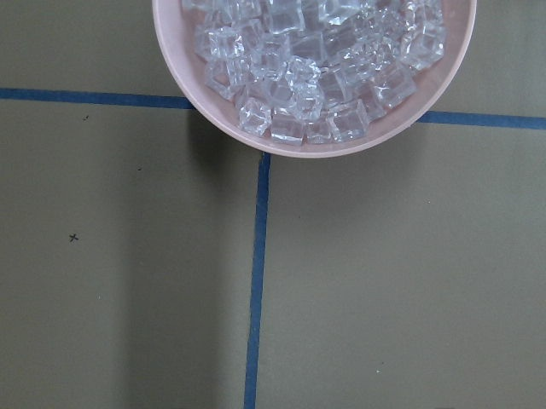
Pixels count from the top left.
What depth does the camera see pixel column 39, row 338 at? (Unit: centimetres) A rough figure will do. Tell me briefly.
36 cm from the camera.

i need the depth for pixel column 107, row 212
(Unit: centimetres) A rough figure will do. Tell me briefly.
35 cm.

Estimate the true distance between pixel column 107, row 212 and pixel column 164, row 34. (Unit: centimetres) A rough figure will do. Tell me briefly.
Roughly 17 cm in a straight line.

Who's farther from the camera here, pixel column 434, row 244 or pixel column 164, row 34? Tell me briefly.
Looks like pixel column 434, row 244.

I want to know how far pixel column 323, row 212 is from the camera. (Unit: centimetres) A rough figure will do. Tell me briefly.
35 cm, roughly.

